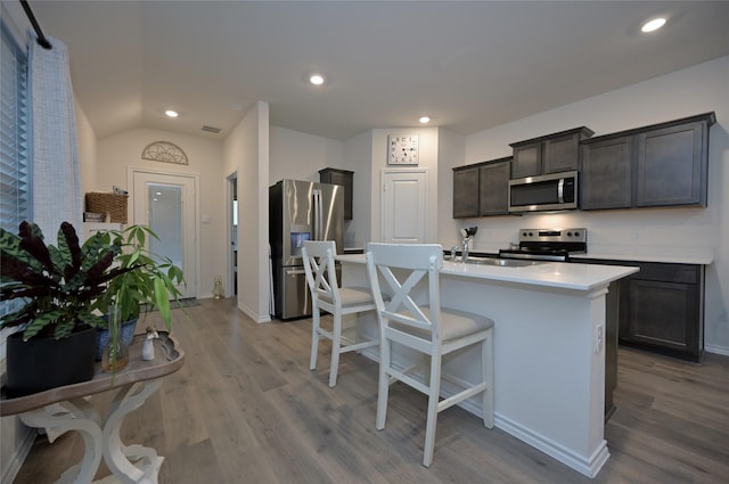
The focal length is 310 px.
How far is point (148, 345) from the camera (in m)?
1.138
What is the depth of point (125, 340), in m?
1.113
